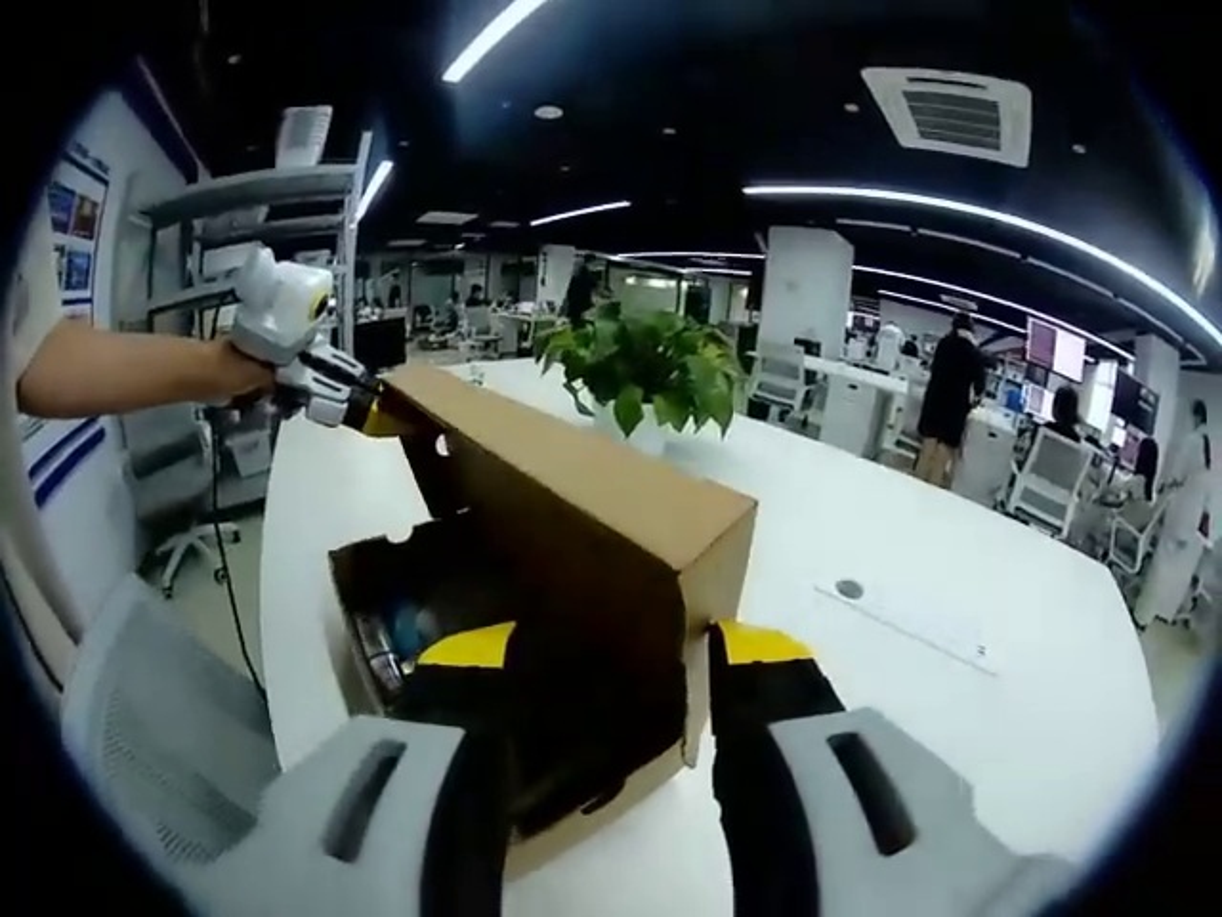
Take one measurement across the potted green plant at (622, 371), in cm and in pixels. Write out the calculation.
Real size ≈ 35.8 cm
Edges: (535, 356), (736, 391)
Apparent size = √((736 - 535)² + (391 - 356)²) = 204 px
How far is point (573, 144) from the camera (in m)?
3.17
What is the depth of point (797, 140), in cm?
242.7
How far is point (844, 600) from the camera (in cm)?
40.5
